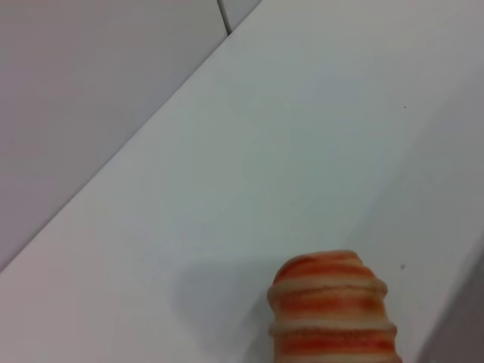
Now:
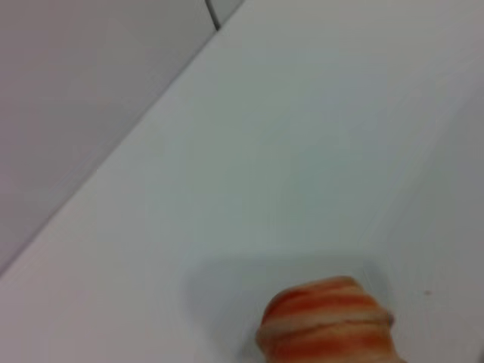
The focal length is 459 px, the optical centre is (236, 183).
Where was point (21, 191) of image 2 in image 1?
[45, 169]
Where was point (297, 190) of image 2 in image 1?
[290, 178]
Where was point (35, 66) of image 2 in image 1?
[66, 58]
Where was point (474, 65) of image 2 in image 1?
[448, 74]
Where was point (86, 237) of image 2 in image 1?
[100, 213]
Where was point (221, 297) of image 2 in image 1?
[221, 267]
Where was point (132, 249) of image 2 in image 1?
[142, 224]
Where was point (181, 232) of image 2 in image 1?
[186, 211]
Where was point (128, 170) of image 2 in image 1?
[139, 155]
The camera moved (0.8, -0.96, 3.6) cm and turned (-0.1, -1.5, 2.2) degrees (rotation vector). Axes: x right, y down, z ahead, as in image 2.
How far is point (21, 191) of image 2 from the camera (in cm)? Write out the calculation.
In image 1: (45, 169)
Lens distortion: small
With the camera's turn undone = (45, 169) rotated by (0.1, 1.5, -2.2) degrees = (59, 175)
Disparity in x = 59 - 21 = 38 px
Pixels from centre = 59 - 236 = -177 px
Depth = (focal length * move right - pixels from centre * move ahead) / disparity = (459 * 0.8 - (-177) * 3.6) / 38 = (367.2 - (-637.2)) / 38 = 1004.4 / 38 = 26.4 cm
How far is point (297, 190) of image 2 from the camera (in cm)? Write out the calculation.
In image 1: (290, 178)
Lens distortion: small
With the camera's turn undone = (290, 178) rotated by (0.1, 1.5, -2.2) degrees = (302, 175)
Disparity in y = 175 - 190 = -15 px
Pixels from centre = 175 - 183 = -8 px
Depth = (focal length * move down - pixels from centre * move ahead) / disparity = (459 * (-0.96) - (-8) * 3.6) / (-15) = (-440.64 - (-28.8)) / (-15) = -411.84 / (-15) = 27.5 cm
